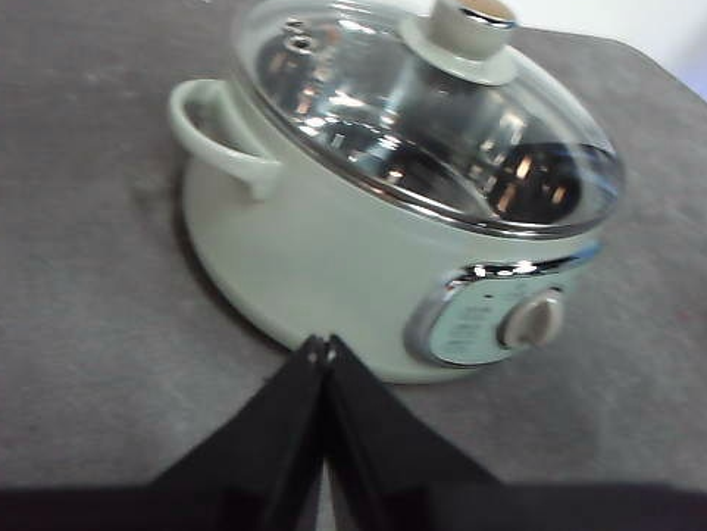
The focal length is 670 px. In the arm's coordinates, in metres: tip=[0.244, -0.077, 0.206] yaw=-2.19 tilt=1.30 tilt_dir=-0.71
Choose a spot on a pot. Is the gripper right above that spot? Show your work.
Pot: at (402, 191)
Where the gripper would land: below the image
Gap right in the image: about 0.053 m
Gap up in the image: about 0.155 m
Image right, in the arm's axes = (cos(yaw), sin(yaw)) = (cos(-2.19), sin(-2.19)) = (-0.580, -0.814)
Image up, in the arm's axes = (-sin(yaw), cos(yaw)) = (0.814, -0.580)
Move = gap right * image right + gap up * image up = 0.053 * (-0.580, -0.814) + 0.155 * (0.814, -0.580) = (0.095, -0.133) m
New position = tip + move = (0.244, -0.077) + (0.095, -0.133) = (0.339, -0.210) m
Length of the move = sqrt(0.095^2 + (-0.133)^2) = 0.163 m
Lined up (within 0.02 m)? 0.163 >= 0.02, so no
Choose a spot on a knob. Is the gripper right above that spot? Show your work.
Knob: at (532, 324)
Where the gripper would land: below the image
Gap right in the image: about 0.142 m
Gap up in the image: about 0.147 m
Image right, in the arm's axes = (cos(yaw), sin(yaw)) = (cos(-2.19), sin(-2.19)) = (-0.580, -0.814)
Image up, in the arm's axes = (-sin(yaw), cos(yaw)) = (0.814, -0.580)
Move = gap right * image right + gap up * image up = 0.142 * (-0.580, -0.814) + 0.147 * (0.814, -0.580) = (0.037, -0.201) m
New position = tip + move = (0.244, -0.077) + (0.037, -0.201) = (0.281, -0.278) m
Length of the move = sqrt(0.037^2 + (-0.201)^2) = 0.204 m
Lined up (within 0.02 m)? 0.204 >= 0.02, so no
